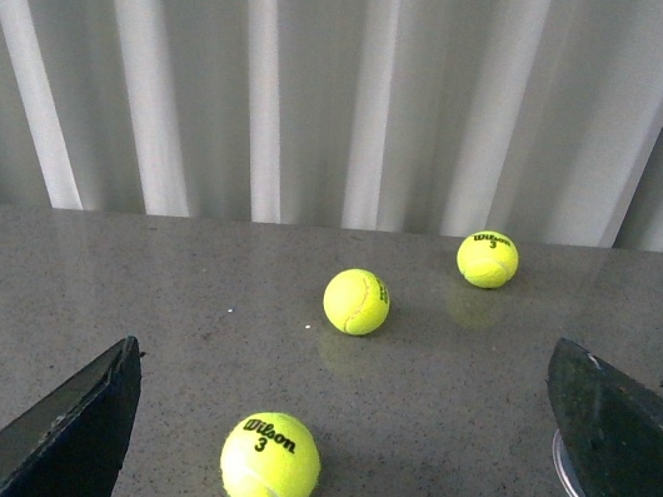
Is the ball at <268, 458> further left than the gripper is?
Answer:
Yes
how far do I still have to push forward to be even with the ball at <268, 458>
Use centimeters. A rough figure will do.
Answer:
About 14 centimeters
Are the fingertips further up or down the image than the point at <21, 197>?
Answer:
Down
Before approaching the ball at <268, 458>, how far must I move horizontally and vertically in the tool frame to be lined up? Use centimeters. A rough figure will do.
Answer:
3 centimeters to the left, then 21 centimeters down
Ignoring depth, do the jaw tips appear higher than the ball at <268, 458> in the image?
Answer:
Yes
